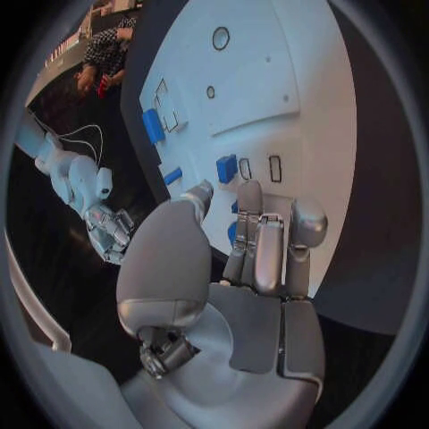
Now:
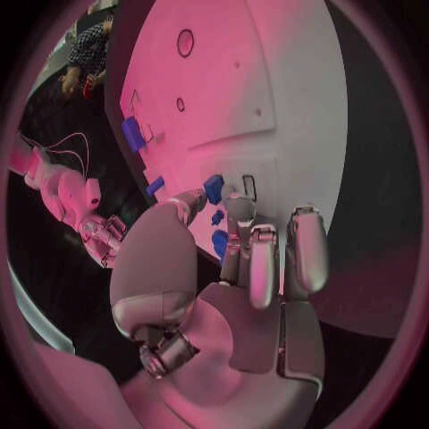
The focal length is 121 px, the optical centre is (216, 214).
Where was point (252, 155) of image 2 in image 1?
[278, 137]
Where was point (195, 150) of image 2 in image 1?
[220, 136]
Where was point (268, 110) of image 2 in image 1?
[293, 96]
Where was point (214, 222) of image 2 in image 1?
[233, 211]
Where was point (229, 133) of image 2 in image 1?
[257, 117]
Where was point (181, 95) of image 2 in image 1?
[213, 83]
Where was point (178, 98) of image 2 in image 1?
[209, 86]
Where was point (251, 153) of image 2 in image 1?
[277, 135]
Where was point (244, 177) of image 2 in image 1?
[270, 158]
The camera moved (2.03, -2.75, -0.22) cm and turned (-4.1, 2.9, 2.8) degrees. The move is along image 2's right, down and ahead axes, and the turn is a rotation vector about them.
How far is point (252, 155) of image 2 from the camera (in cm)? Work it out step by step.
Same point in image 1: (278, 137)
Lens distortion: too large to triangulate
Depth ≈ 10.0 cm
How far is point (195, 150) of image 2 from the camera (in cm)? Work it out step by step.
Same point in image 1: (220, 136)
Lens distortion: too large to triangulate
Depth ≈ 14.0 cm
